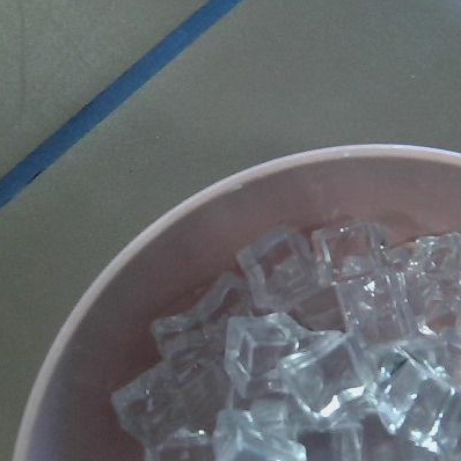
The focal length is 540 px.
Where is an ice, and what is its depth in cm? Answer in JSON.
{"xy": [350, 250], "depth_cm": 19.2}
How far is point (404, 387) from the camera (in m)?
0.16
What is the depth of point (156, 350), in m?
0.19
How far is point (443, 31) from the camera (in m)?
0.26
